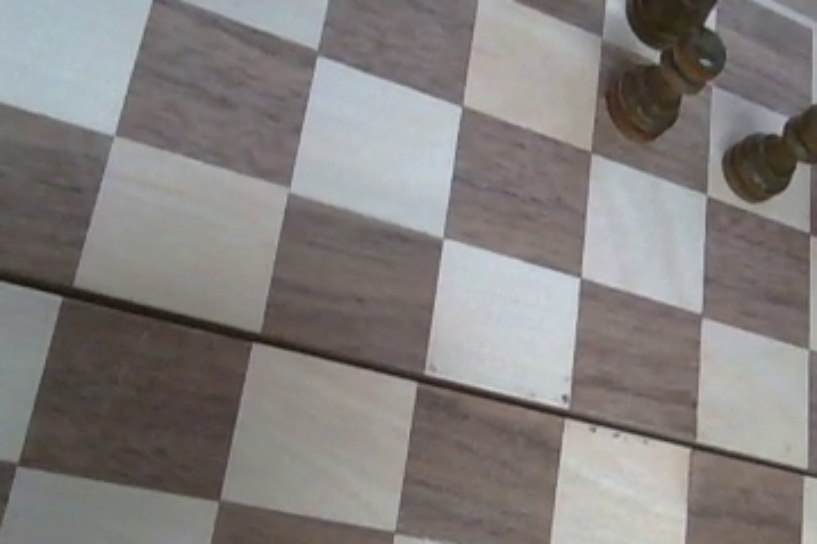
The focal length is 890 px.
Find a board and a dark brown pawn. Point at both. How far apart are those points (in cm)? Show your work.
Board: pixel (267, 310), depth ~ 15.6 cm
Dark brown pawn: pixel (647, 94), depth ~ 18.9 cm
Gap across the image ~ 8.8 cm
Depth gap = 18.9 - 15.6 = 3.3 cm
Total distance = sqrt(gap across the image**2 + depth gap**2) = sqrt(8.8**2 + 3.3**2) = 9.4 cm
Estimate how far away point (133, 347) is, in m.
0.145
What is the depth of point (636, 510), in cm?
17.8
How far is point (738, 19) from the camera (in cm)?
22.1
